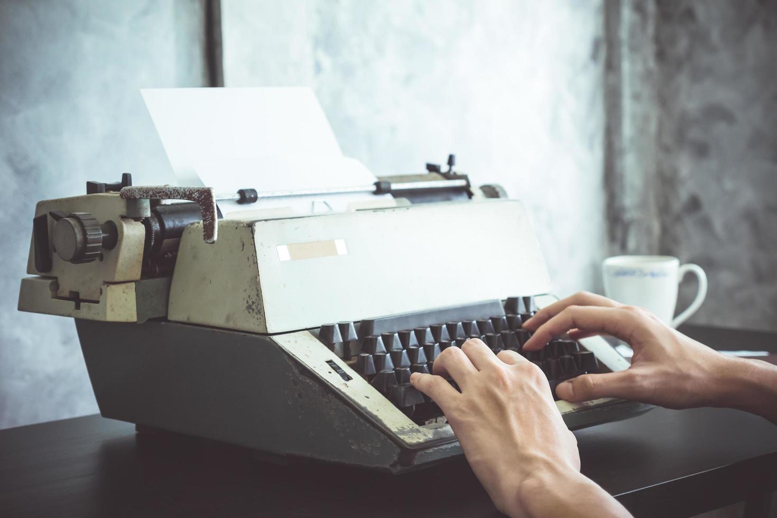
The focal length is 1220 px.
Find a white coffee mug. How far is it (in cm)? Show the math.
Location: (652, 284)
Opposite edges: (602, 271), (703, 297)
Size in the image = sqrt((703 - 602)^2 + (297 - 271)^2) = 104 px
Real size: about 10.5 cm
Depth = focal length * real size / size in the image = 1220 * 10.5 / 104 = 123.2 cm
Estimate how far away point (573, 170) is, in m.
1.66
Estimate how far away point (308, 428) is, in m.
0.80
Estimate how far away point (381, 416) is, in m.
0.78
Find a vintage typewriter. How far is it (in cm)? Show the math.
Location: (298, 311)
Opposite edges: (23, 296), (625, 362)
Size in the image = sqrt((625 - 23)^2 + (362 - 296)^2) = 606 px
Real size: about 43.9 cm
Depth = focal length * real size / size in the image = 1220 * 43.9 / 606 = 88.4 cm
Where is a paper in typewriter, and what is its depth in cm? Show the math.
Location: (256, 146)
Opposite edges: (148, 109), (388, 197)
Size in the image = sqrt((388 - 148)^2 + (197 - 109)^2) = 256 px
Real size: about 21.2 cm
Depth = focal length * real size / size in the image = 1220 * 21.2 / 256 = 101.0 cm
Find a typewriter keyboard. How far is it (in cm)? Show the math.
Location: (435, 336)
Opposite edges: (321, 341), (591, 352)
Size in the image = sqrt((591 - 321)^2 + (352 - 341)^2) = 270 px
Real size: about 19.6 cm
Depth = focal length * real size / size in the image = 1220 * 19.6 / 270 = 88.6 cm
